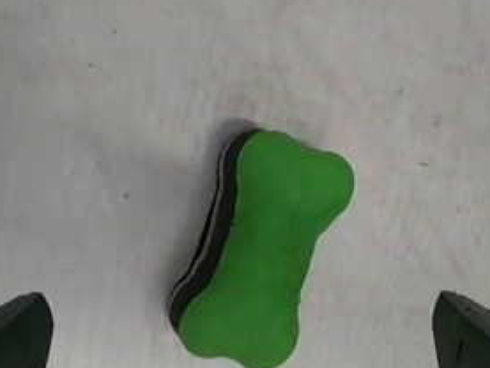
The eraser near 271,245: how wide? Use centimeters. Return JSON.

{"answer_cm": 3.5}

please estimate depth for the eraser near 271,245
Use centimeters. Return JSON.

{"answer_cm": 20.9}

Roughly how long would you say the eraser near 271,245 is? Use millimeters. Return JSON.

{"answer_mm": 70}

